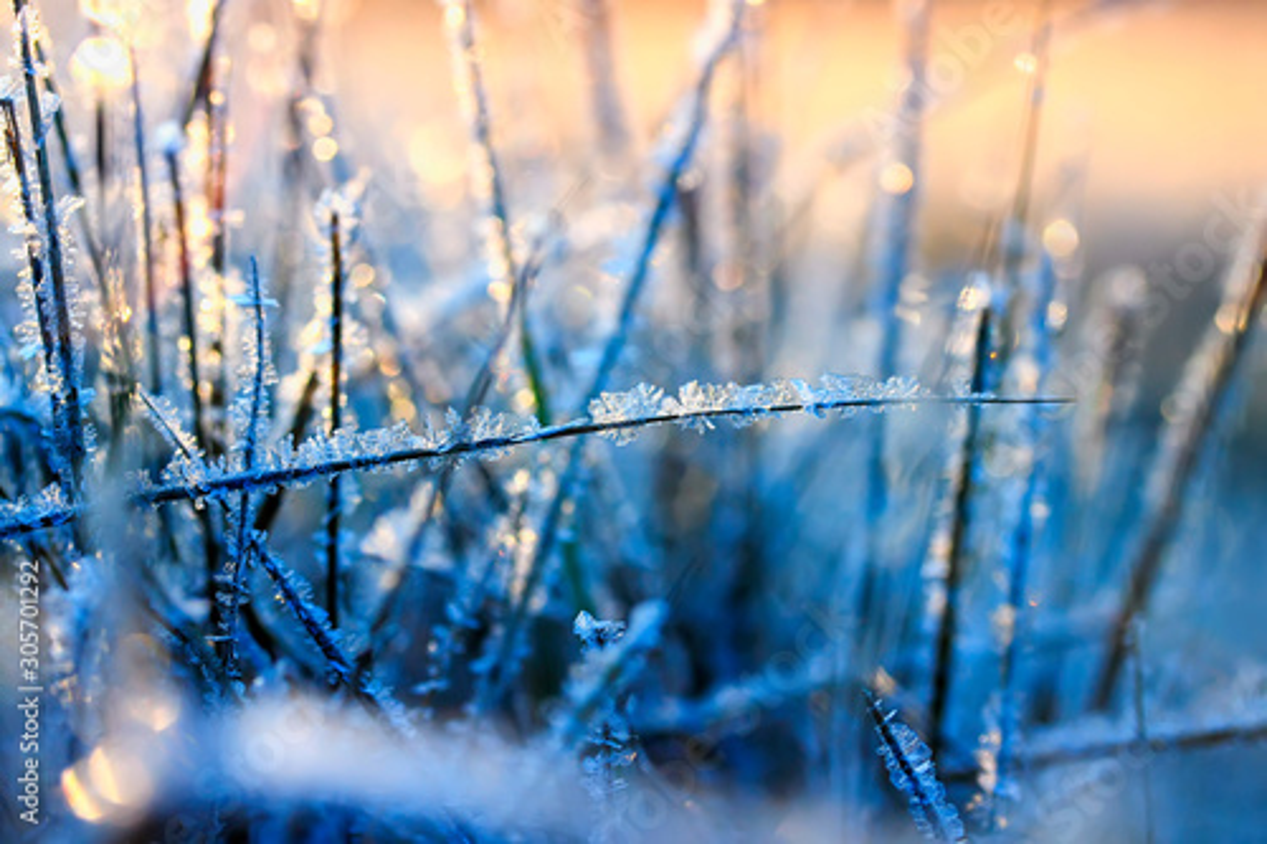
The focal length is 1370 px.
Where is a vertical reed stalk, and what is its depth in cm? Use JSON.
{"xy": [335, 411], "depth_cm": 11.2}
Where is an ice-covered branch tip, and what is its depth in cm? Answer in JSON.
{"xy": [525, 429], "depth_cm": 10.0}
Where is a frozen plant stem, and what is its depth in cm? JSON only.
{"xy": [196, 373], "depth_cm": 11.4}
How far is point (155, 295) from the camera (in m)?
0.123
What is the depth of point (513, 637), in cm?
12.3
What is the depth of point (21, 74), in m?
0.103
